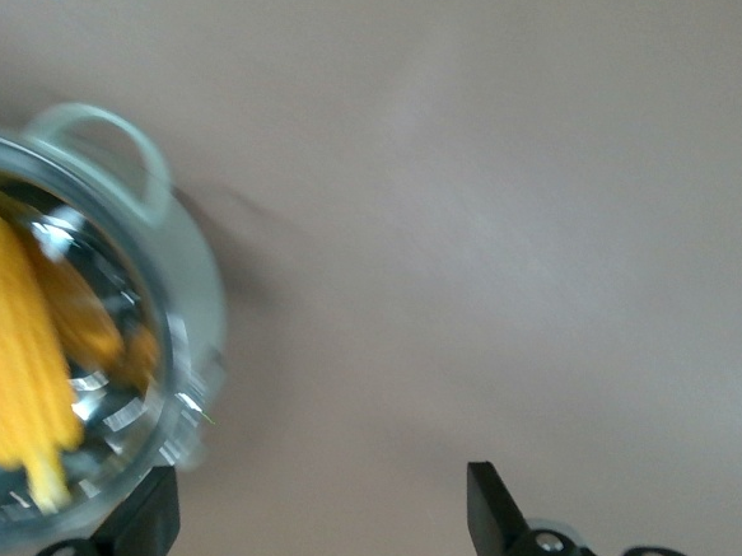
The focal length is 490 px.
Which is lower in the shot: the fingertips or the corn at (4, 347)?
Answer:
The fingertips are lower in the shot.
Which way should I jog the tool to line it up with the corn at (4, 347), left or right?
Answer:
I'm going with left.
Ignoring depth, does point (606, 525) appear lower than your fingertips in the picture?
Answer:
Yes.
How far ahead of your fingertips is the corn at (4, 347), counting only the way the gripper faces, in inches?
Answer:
The corn at (4, 347) is 4.3 in ahead.
